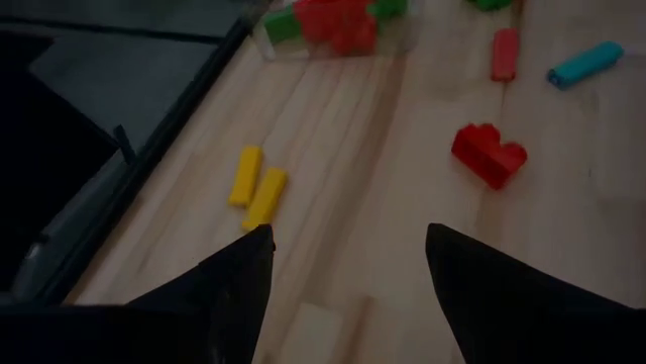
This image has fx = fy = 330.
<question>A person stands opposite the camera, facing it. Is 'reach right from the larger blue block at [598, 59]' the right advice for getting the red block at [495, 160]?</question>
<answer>Yes.</answer>
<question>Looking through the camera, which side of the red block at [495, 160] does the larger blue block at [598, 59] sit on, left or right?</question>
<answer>Right.</answer>
